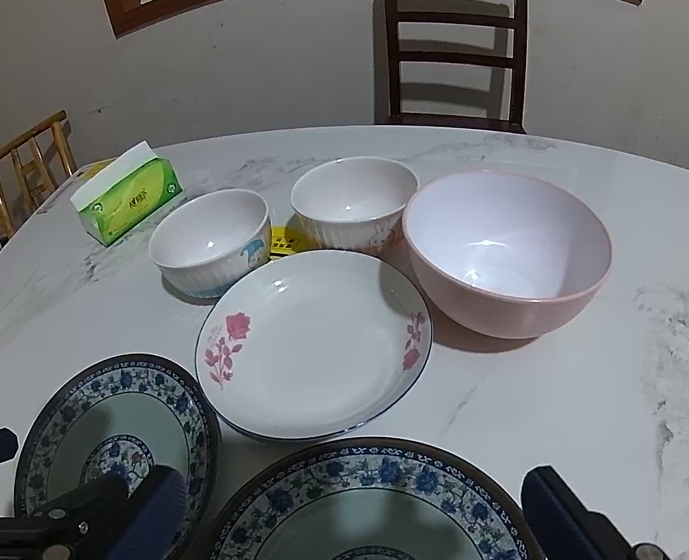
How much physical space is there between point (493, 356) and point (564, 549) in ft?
0.741

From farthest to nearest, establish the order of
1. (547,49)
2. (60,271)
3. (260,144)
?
(547,49) > (260,144) > (60,271)

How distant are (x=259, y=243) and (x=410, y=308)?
5.34 inches

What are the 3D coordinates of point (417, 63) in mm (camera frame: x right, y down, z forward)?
(199, -621, 1030)

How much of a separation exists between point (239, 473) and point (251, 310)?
0.137 metres

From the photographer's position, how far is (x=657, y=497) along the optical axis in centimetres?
18.2

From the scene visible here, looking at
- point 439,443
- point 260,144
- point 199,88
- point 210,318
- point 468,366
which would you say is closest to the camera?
point 439,443

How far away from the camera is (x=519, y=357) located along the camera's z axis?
0.281 meters

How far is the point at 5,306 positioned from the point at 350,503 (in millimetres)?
556

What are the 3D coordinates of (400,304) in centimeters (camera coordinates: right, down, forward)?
(4.2, 1.8, 31.1)

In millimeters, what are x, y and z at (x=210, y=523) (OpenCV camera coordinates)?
(-87, 151, 215)

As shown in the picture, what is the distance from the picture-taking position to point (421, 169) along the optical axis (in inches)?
19.55

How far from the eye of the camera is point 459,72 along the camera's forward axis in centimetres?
102.5

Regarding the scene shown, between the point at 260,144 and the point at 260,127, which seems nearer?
the point at 260,144

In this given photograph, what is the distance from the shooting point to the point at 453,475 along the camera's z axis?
0.207 metres

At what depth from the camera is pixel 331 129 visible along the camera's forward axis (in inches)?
24.78

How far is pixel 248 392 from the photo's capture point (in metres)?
0.284

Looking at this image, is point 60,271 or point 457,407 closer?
point 457,407

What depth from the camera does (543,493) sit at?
8.1cm

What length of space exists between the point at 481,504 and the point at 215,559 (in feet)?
0.517

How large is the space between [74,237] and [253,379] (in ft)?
1.442

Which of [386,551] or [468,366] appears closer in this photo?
[386,551]

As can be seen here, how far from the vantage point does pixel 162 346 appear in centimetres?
33.6
